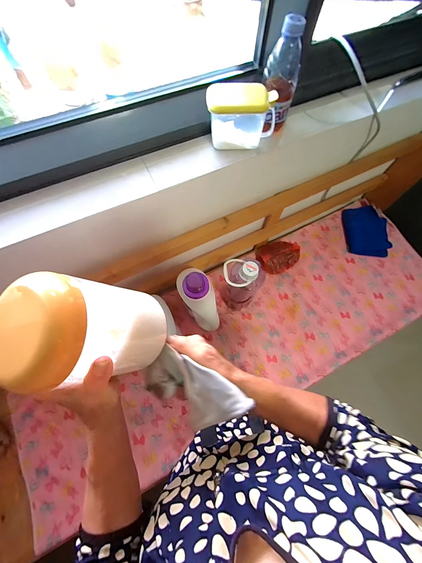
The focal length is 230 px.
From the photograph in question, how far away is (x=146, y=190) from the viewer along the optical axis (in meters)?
0.44

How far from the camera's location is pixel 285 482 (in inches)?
8.93

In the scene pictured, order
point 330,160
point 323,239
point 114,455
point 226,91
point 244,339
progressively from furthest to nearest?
point 323,239, point 244,339, point 330,160, point 226,91, point 114,455

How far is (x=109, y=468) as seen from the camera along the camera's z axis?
0.851 ft

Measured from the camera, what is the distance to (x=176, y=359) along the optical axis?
11.30 inches

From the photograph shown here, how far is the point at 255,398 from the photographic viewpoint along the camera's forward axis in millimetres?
296

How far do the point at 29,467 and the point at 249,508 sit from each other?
2.463 ft

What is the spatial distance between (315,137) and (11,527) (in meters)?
1.23

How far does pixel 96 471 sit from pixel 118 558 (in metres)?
0.09

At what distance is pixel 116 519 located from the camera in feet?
0.84

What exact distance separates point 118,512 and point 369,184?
1113mm

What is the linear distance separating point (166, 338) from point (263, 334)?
1.805 ft

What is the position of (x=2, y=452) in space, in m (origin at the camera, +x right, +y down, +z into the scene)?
(-0.578, 0.474, 0.636)

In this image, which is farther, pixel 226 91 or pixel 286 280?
pixel 286 280

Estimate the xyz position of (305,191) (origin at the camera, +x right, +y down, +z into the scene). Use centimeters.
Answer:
(28.3, -26.9, 68.5)

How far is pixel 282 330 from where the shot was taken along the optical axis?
2.582 ft

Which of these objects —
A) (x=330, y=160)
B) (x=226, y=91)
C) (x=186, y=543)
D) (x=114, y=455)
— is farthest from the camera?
(x=330, y=160)

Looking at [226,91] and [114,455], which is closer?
[114,455]

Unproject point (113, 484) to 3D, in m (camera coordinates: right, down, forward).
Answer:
(-0.111, 0.230, 0.260)

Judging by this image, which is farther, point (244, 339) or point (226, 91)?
point (244, 339)

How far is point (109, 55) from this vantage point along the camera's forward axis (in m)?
1.83

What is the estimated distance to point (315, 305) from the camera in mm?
822

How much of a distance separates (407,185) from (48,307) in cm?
106.4
